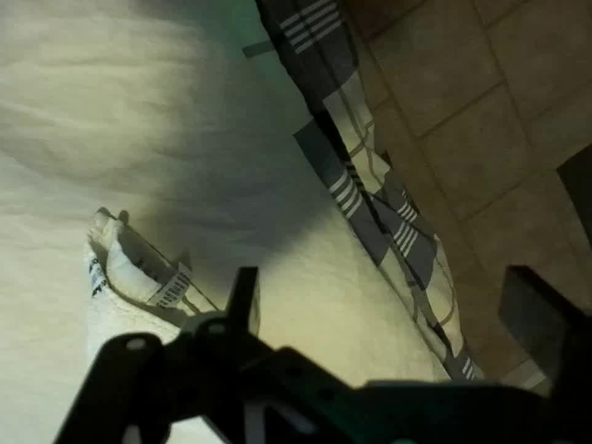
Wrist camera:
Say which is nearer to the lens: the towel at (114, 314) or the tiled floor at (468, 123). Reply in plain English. Looks like the towel.
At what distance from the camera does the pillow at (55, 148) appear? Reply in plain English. The camera is 27.2 centimetres from the pillow at (55, 148).
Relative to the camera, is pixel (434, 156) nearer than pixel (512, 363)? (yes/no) Yes.
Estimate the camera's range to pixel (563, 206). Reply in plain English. About 148.5 centimetres from the camera.
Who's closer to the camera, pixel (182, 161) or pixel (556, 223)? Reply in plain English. Going with pixel (182, 161).
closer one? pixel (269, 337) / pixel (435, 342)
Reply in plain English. Pixel (269, 337) is closer.
